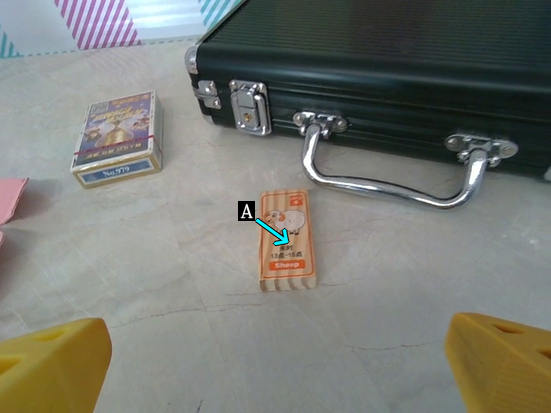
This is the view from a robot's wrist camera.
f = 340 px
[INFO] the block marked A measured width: 29 millimeters
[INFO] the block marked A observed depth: 182 millimeters
